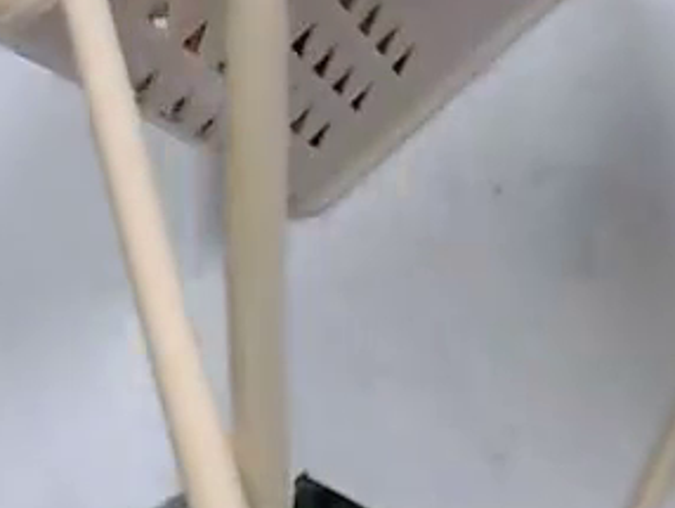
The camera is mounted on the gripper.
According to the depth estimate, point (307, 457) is 0.317 m from the camera.
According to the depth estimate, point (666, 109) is 0.297 m from the camera.
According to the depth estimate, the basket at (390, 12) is 0.267 m from the camera.
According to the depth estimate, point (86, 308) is 0.350 m from the camera.
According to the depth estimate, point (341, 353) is 0.316 m from the camera.
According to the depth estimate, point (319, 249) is 0.320 m from the camera.
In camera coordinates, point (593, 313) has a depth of 0.297 m.
